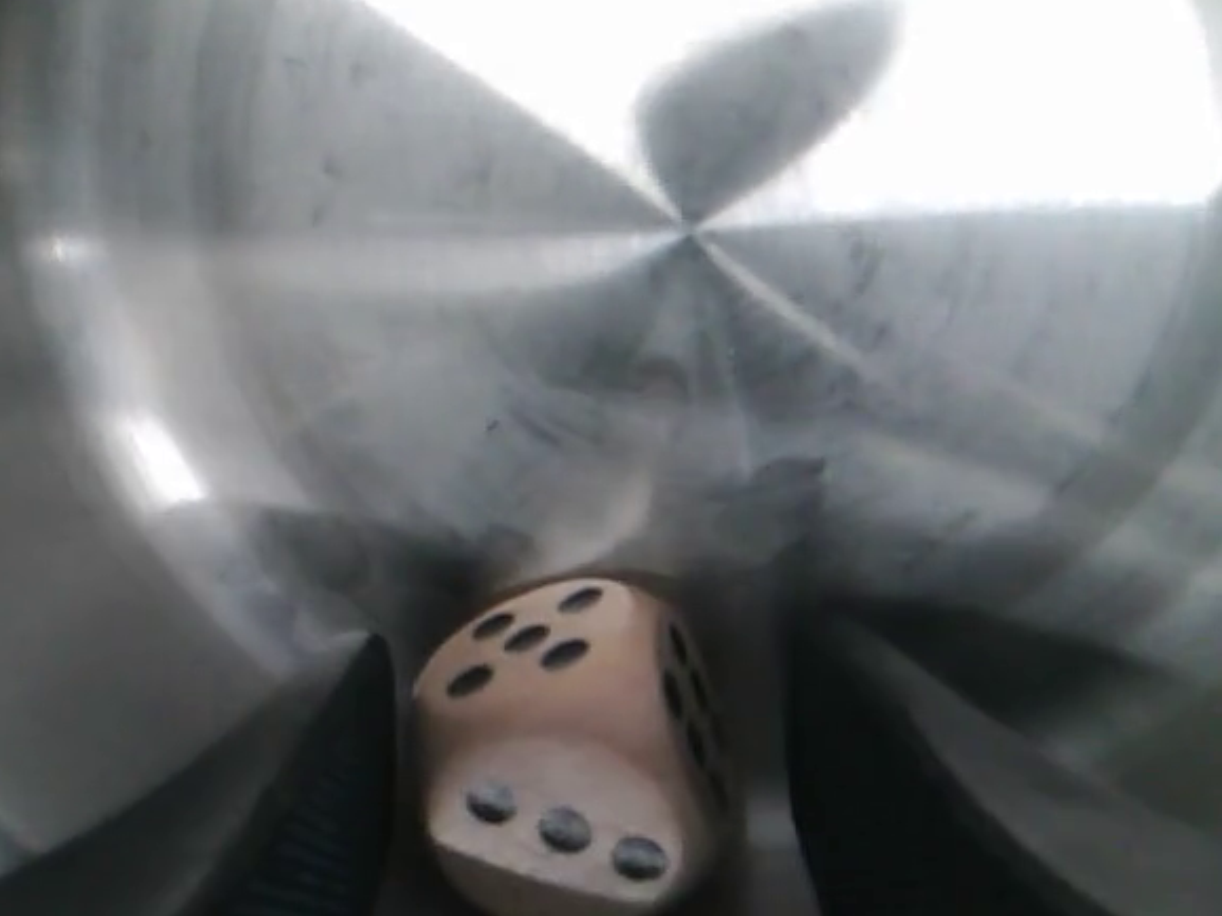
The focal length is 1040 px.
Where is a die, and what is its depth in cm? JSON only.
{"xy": [577, 771], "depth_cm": 10.2}
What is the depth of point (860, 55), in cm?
10.6
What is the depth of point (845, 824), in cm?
10.0
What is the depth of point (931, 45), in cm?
10.4
